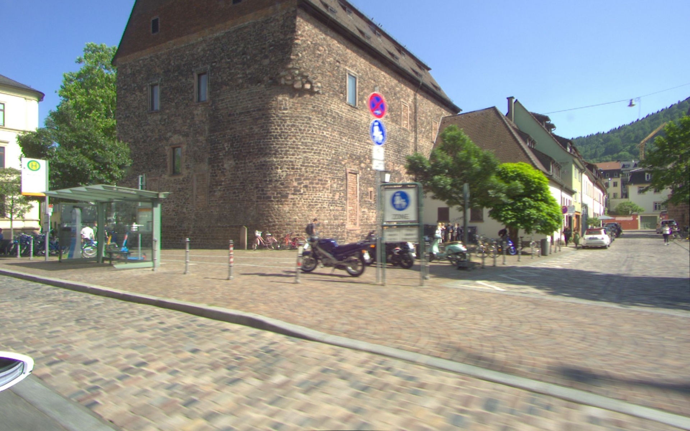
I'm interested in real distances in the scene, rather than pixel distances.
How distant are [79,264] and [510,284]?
13688 mm

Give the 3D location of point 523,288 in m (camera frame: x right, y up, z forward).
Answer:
(4.04, -1.45, 8.01)

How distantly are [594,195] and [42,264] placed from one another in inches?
2713

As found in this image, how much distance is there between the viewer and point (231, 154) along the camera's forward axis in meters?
22.8

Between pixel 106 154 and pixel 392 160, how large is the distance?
19.7m

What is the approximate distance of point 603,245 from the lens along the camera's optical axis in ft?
86.6

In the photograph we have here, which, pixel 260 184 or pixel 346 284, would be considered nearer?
pixel 346 284

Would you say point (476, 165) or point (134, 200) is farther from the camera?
point (476, 165)

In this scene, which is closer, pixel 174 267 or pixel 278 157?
pixel 174 267

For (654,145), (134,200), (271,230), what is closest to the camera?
(134,200)

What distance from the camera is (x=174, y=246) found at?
25048 mm

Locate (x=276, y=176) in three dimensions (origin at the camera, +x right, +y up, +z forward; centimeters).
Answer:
(-421, 265, 2143)

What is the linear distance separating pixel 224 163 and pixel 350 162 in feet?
27.5

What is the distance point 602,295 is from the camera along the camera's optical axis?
7.37 meters

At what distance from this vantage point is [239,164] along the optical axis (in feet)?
73.9

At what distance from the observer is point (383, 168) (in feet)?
27.4

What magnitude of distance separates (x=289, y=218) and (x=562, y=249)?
68.8 ft

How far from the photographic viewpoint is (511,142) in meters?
30.1

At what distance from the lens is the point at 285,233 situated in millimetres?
21308

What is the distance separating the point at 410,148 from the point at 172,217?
2015 cm

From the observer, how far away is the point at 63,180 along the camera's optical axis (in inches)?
597

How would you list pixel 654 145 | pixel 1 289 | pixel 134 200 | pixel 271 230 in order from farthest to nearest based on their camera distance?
pixel 654 145, pixel 271 230, pixel 134 200, pixel 1 289

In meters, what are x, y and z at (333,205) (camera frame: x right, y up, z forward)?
(-0.78, 1.02, 22.98)
